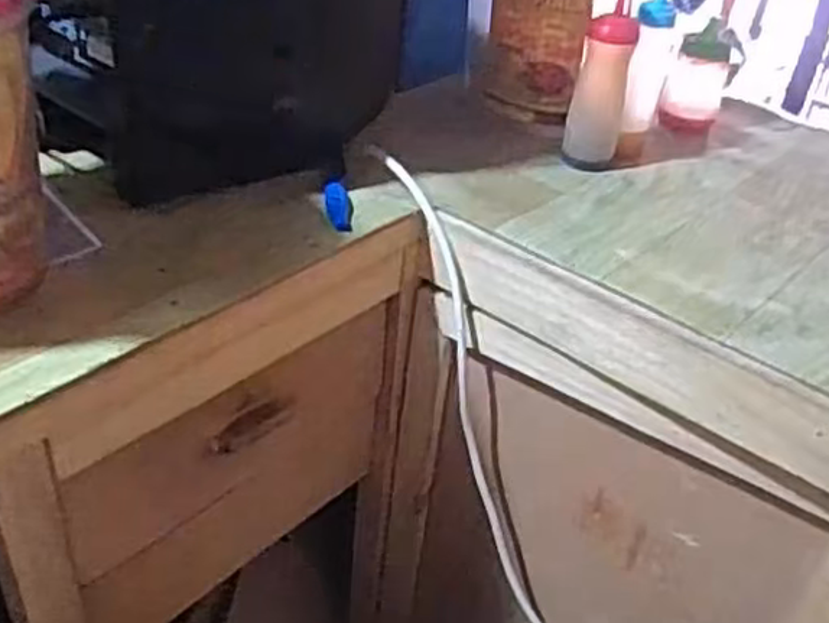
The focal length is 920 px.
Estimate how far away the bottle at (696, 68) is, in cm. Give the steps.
Opposite edges: (716, 16), (680, 131)
Actual span ≈ 14.7 cm
Span in pixels = √((716 − 680)² + (131 − 16)²) = 121 px
Depth = focal length × actual span / span in pixels = 920 × 14.7 / 121 = 111.8 cm
